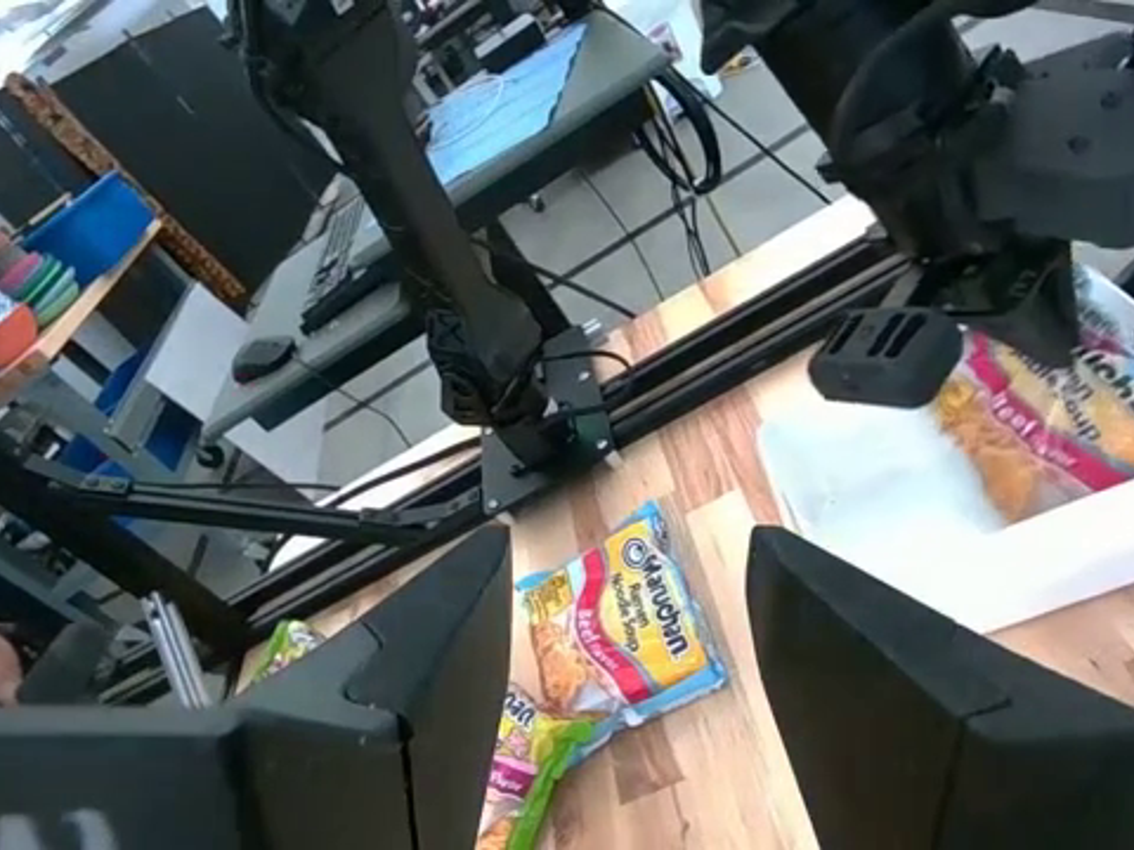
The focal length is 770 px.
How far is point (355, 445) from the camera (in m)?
2.667
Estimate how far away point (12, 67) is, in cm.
347.5
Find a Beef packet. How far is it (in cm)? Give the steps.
Position in the image: (629, 659)
Endpoints: (538, 671), (689, 592)
Span in the image = √((689 - 538)² + (671 - 592)²) = 170 px
Real span ≈ 10.6 cm
Depth = focal length · real span / span in the image = 770 · 10.6 / 170 = 48.0 cm
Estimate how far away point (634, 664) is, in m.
0.446
